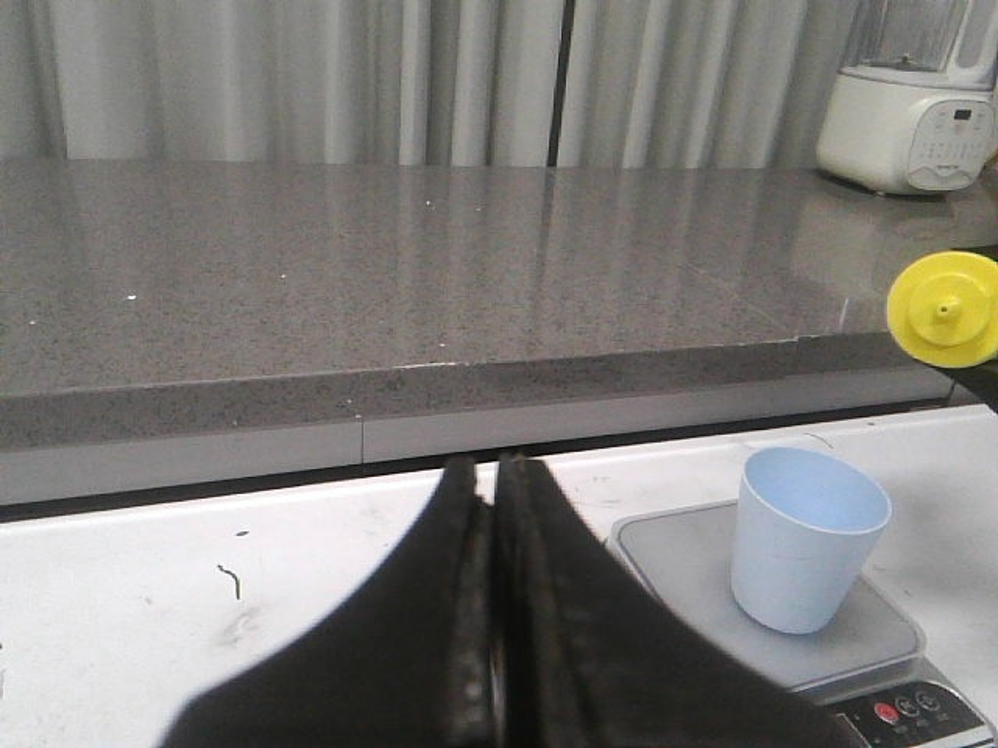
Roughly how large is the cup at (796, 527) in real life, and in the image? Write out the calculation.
Physical size ≈ 10.0 cm
Opposite edges: (749, 612), (835, 459)
Size in pixels = sqrt((835 - 749)^2 + (612 - 459)^2) = 176 px
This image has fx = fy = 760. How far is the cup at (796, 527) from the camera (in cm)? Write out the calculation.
Depth = focal length * physical size / size in pixels = 760 * 10.0 / 176 = 43.2 cm
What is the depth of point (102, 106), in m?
1.005
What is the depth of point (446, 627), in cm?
7.2
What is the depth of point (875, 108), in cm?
115.2
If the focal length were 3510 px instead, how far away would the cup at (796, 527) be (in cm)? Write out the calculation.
Depth = focal length * physical size / size in pixels = 3510 * 10.0 / 176 = 199.4 cm
